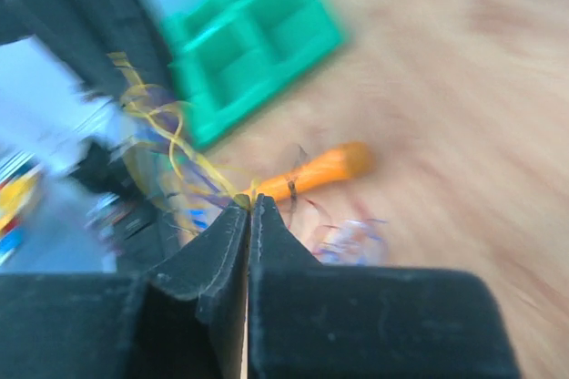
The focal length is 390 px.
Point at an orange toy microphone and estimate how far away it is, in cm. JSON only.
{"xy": [344, 162], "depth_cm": 49.1}
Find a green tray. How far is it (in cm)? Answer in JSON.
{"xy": [280, 21], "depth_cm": 73.7}
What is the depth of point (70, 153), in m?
0.619
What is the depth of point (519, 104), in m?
0.453
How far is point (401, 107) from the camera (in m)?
0.533
